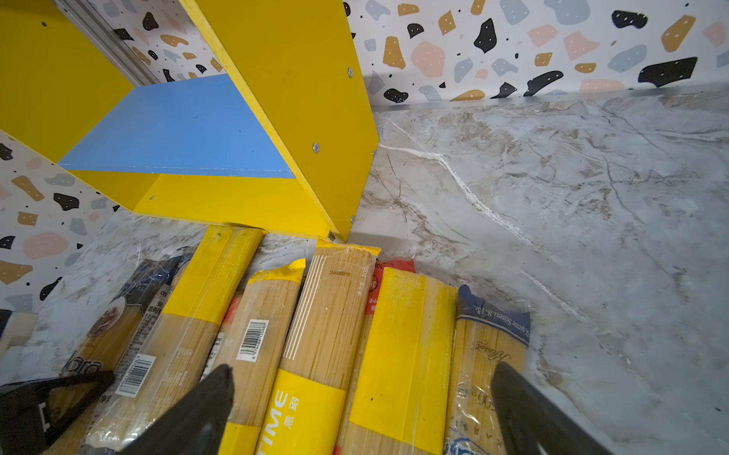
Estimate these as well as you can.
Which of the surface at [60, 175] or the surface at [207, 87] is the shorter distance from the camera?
the surface at [207, 87]
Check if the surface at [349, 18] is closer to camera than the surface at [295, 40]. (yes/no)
no
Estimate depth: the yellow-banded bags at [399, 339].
around 25.5 centimetres
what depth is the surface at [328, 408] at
around 23.4 centimetres
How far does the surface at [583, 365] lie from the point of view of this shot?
around 24.1 centimetres
